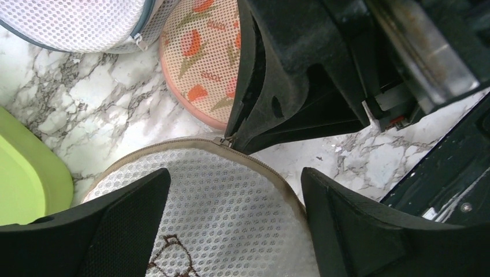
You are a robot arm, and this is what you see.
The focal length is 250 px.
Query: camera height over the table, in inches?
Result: 12.3 in
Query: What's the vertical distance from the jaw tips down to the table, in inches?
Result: 6.4 in
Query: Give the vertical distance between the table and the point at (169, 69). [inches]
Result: 1.7 in
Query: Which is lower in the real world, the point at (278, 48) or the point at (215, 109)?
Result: The point at (215, 109)
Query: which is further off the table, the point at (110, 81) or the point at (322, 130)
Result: The point at (322, 130)
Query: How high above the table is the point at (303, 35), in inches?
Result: 10.5 in
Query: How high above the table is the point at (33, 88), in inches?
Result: 0.0 in
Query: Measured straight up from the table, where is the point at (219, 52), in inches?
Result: 1.8 in
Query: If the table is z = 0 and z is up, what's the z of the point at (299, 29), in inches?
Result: 10.5 in
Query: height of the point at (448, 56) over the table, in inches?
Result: 10.7 in
